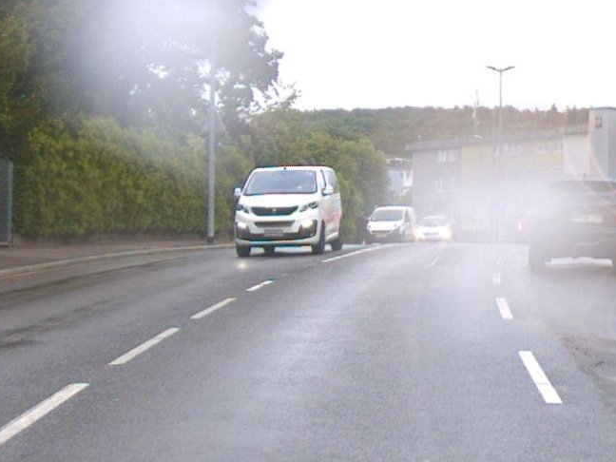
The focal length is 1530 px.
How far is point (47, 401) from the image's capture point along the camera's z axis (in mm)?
10100

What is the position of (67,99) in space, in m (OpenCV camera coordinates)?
(-4.50, -2.37, 29.37)

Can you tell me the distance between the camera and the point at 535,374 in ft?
37.7

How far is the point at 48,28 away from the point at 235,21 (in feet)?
85.4

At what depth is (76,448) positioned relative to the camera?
843 cm

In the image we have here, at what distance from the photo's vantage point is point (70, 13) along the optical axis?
2765 centimetres

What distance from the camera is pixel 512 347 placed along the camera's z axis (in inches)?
522

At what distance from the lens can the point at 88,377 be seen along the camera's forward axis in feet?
37.2

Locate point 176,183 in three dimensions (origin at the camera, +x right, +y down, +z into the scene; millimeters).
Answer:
(-4078, -1422, 48405)

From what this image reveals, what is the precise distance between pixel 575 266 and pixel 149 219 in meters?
21.0

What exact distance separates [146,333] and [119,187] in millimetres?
28468

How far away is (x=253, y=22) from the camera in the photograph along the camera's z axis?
2112 inches

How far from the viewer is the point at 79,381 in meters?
11.0

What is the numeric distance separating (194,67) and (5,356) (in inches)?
1559

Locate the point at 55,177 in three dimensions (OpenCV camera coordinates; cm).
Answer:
(-600, -124, 3739)

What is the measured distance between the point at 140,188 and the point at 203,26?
475 inches

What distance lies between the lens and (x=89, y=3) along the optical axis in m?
27.6
